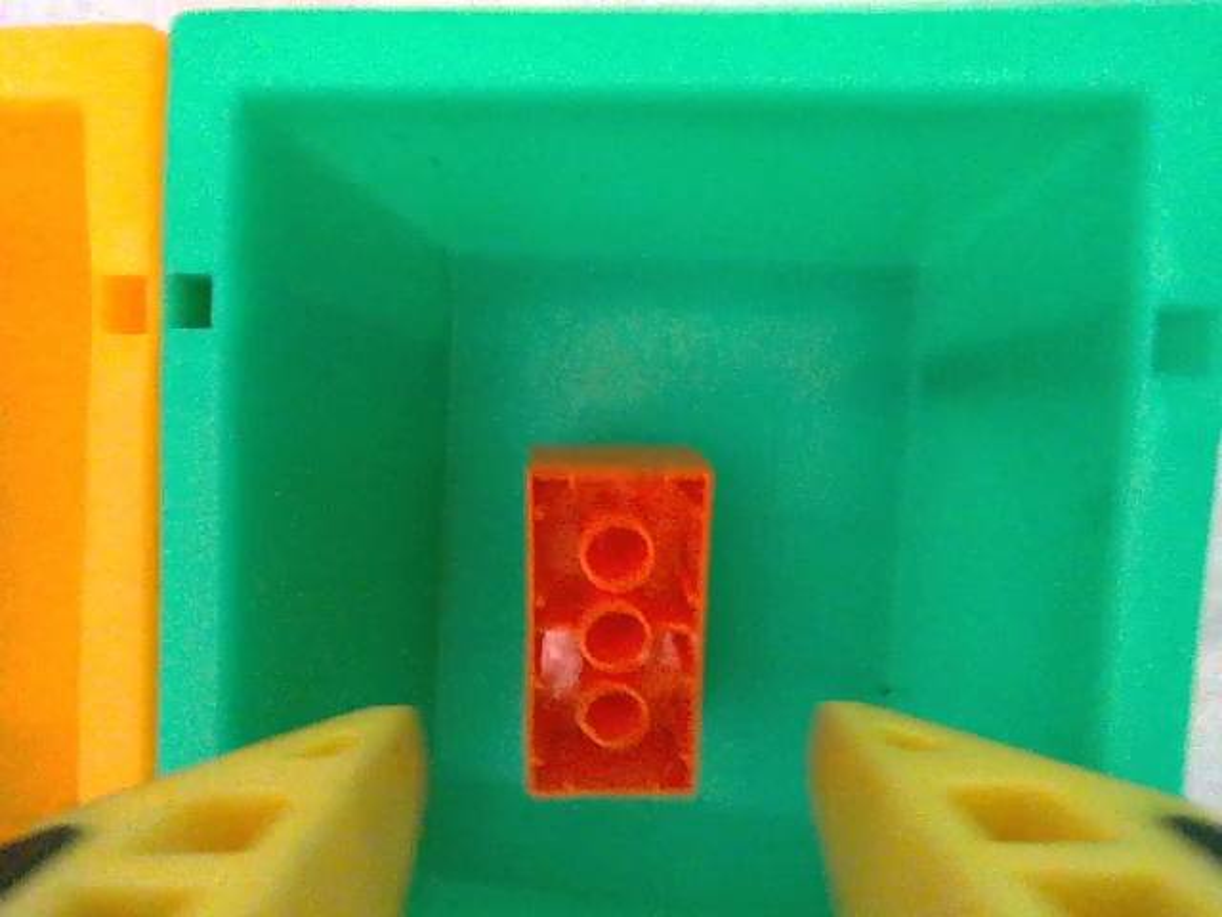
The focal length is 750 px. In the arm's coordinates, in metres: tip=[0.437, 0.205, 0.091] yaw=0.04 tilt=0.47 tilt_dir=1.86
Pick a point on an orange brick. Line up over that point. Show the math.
Orange brick: at (617, 621)
Spot straight below the gripper: (633, 683)
Gap right in the picture ≈ -0.003 m
Gap up in the picture ≈ 0.009 m
Picture right, in the arm's axes = (cos(yaw), sin(yaw)) = (cos(0.04), sin(0.04)) = (0.999, 0.040)
Picture up, in the arm's axes = (-sin(yaw), cos(yaw)) = (-0.040, 0.999)
Move = gap right * picture right + gap up * picture up = -0.003 * (0.999, 0.040) + 0.009 * (-0.040, 0.999) = (-0.003, 0.009) m
Target = tip + move = (0.437, 0.205) + (-0.003, 0.009) = (0.434, 0.214) m
Distance to move = sqrt((-0.003)^2 + 0.009^2) = 0.009 m
Lined up to begin with (within 0.02 m)? 0.009 < 0.02, so yes
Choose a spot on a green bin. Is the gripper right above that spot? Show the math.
Green bin: at (306, 478)
Spot straight below the gripper: (633, 683)
Gap right in the picture ≈ -0.046 m
Gap up in the picture ≈ 0.033 m
Picture right, in the arm's axes = (cos(yaw), sin(yaw)) = (cos(0.04), sin(0.04)) = (0.999, 0.040)
Picture up, in the arm's axes = (-sin(yaw), cos(yaw)) = (-0.040, 0.999)
Move = gap right * picture right + gap up * picture up = -0.046 * (0.999, 0.040) + 0.033 * (-0.040, 0.999) = (-0.047, 0.031) m
Target = tip + move = (0.437, 0.205) + (-0.047, 0.031) = (0.390, 0.236) m
Distance to move = sqrt((-0.047)^2 + 0.031^2) = 0.056 m
Lined up (within 0.02 m)? 0.056 >= 0.02, so no
